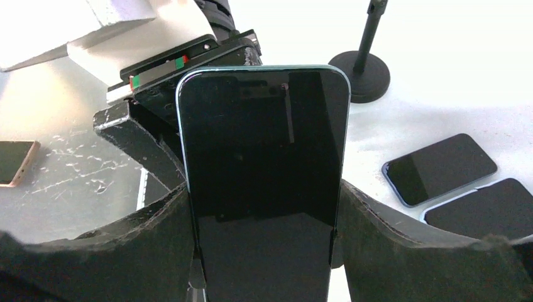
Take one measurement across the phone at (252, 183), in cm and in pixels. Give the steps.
Physical size ≈ 6.8 cm
Opposite edges: (187, 183), (339, 183)
Size in the image = 339 - 187 = 152 px
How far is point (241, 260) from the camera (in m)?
0.136
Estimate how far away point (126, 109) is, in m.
0.121
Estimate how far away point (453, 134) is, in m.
0.413
